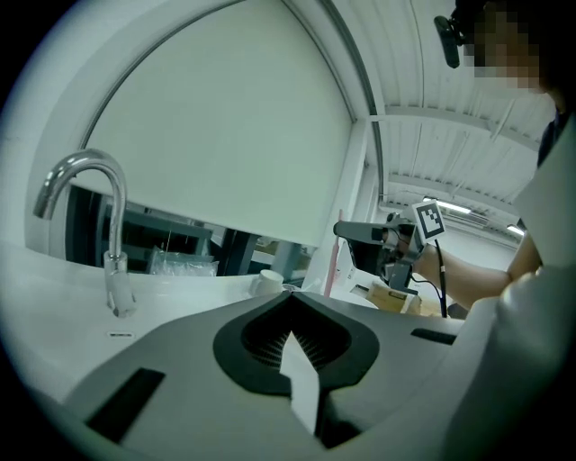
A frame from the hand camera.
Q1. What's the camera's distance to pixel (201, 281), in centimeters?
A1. Estimated at 32.6 centimeters.

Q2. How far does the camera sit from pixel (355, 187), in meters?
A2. Roughly 1.333 meters from the viewpoint.

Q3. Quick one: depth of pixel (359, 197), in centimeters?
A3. Close to 222.9 centimeters.

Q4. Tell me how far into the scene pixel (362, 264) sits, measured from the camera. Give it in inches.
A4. Approximately 9.3 inches.

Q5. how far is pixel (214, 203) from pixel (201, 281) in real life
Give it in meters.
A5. Approximately 0.292 meters.

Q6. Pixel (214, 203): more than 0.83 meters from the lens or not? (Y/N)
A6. N

